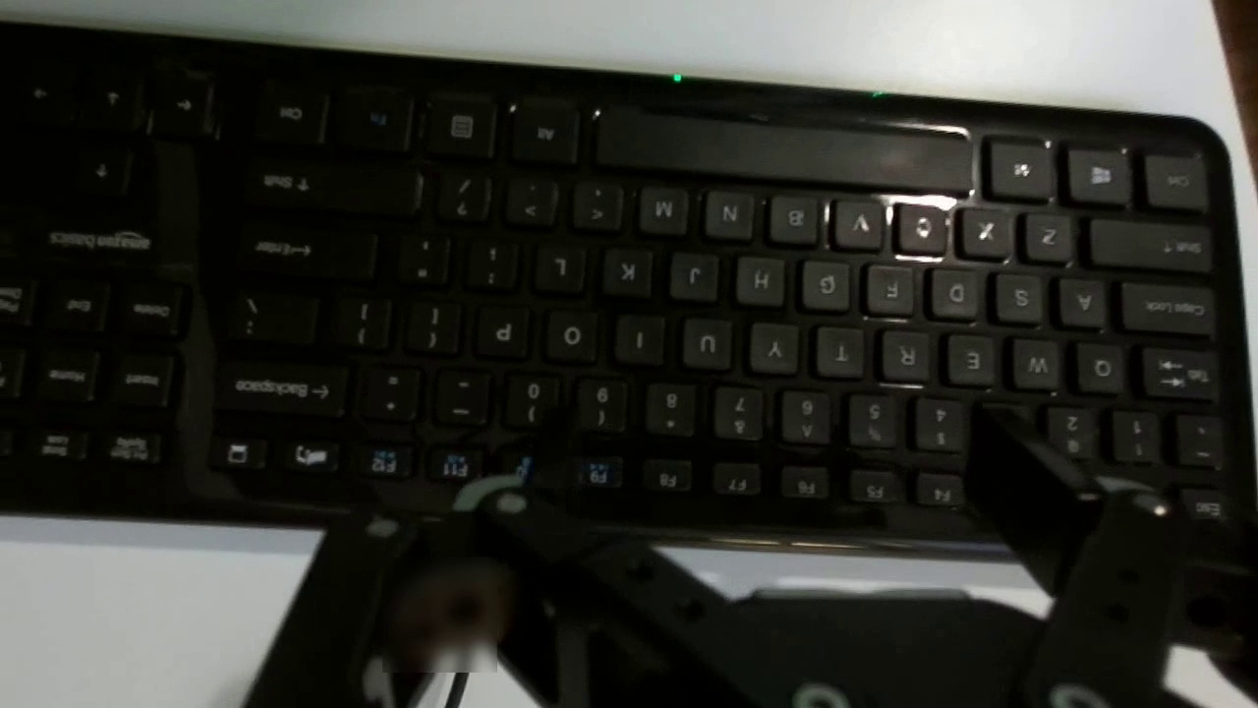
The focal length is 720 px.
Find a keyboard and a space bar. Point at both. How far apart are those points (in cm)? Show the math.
Keyboard: at (369, 259), depth ≈ 20.0 cm
Space bar: at (915, 160), depth ≈ 21.2 cm
Difference in the image plane ≈ 15.9 cm
Depth difference = 21.2 - 20.0 = 1.2 cm
Distance = √(difference in the image plane² + depth difference²) = √(15.9² + 1.2²) = 15.9 cm
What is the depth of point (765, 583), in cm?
21.7
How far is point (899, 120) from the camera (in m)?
0.216
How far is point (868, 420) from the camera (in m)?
0.201
